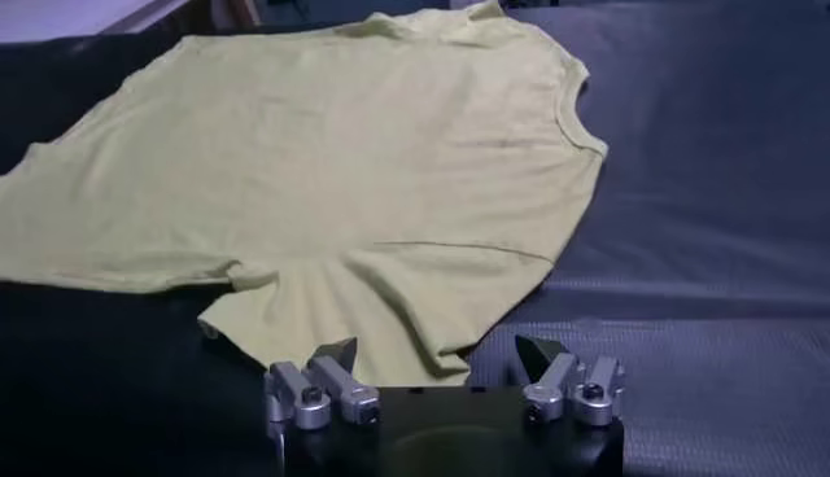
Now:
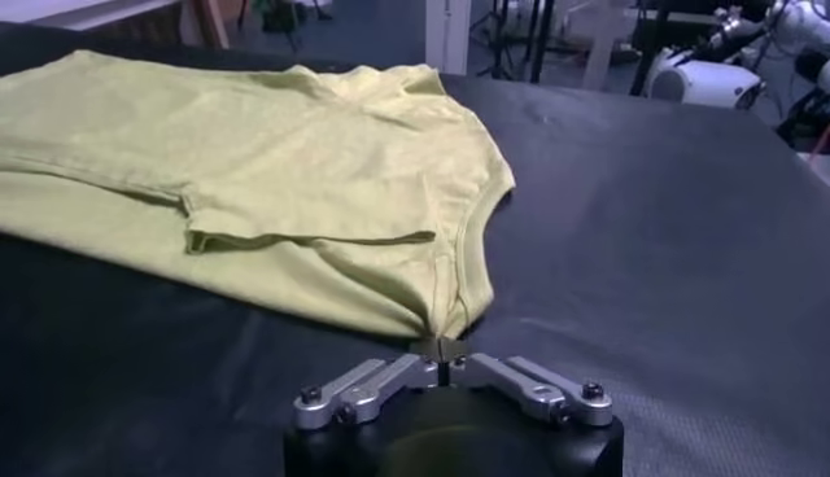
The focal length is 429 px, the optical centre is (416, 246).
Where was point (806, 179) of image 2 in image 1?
out of view
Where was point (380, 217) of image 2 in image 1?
[487, 116]
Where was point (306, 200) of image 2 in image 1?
[424, 114]
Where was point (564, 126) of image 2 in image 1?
[626, 21]
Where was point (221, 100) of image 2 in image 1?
[319, 54]
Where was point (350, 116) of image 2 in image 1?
[433, 46]
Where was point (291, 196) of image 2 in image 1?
[410, 113]
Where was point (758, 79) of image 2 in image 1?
out of view
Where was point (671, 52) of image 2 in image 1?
out of view
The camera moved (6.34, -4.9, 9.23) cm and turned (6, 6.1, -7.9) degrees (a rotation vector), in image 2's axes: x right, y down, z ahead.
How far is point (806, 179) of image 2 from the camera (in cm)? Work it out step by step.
Same point in image 1: out of view, so can't triangulate
Depth by eye ≈ 37.9 cm
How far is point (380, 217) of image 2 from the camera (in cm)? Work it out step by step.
Same point in image 1: (487, 116)
Lens distortion: small
Without the rotation = (487, 116) rotated by (-6, -6.1, 7.9) degrees = (453, 172)
Disparity in x = 453 - 380 = 73 px
Pixels from centre = 453 - 416 = 37 px
Depth = (focal length × move right - pixels from centre × move ahead) / disparity = (429 × 6.34 - 37 × 9.23) / 73 = (2719.86 - 341.51) / 73 = 2378.35 / 73 = 32.6 cm
